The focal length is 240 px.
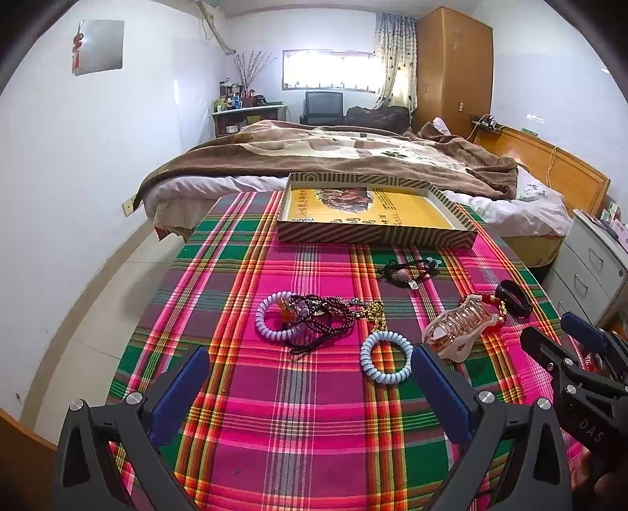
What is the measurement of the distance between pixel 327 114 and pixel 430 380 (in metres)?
2.863

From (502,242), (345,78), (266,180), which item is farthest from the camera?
(345,78)

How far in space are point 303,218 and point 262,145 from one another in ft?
2.309

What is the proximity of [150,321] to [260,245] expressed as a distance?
18.6cm

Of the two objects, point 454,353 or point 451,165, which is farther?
point 451,165

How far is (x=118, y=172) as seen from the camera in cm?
99.4

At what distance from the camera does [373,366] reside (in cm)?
19.3

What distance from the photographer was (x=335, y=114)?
89.34 inches

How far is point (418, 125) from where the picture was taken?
6.816 feet

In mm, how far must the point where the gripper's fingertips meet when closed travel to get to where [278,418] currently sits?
87

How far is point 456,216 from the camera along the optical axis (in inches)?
15.43

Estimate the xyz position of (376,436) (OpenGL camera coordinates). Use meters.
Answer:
(0.051, -0.124, -0.150)

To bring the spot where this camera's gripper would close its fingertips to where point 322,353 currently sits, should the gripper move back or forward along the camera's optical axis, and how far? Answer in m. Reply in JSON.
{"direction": "forward", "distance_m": 0.082}

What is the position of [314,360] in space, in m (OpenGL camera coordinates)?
(0.004, -0.076, -0.207)

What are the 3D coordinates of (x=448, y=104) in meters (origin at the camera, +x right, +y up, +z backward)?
(1.232, 1.527, -1.486)

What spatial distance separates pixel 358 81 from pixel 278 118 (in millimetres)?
1077

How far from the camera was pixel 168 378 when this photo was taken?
77 mm

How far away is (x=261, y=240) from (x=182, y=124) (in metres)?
1.989

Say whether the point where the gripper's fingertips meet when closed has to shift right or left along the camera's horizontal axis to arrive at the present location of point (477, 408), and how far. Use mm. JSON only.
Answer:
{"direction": "right", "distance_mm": 57}

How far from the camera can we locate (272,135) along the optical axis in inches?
42.39

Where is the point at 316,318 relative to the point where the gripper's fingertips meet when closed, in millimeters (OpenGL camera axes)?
(6, -8, -109)

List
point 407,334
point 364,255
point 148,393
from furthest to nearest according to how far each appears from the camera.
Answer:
point 364,255, point 407,334, point 148,393

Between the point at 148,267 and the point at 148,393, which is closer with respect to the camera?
the point at 148,393

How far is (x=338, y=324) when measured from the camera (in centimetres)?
23.7

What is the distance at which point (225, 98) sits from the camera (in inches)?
79.88

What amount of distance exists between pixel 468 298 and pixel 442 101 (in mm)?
2268

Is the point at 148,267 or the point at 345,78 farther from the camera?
the point at 345,78
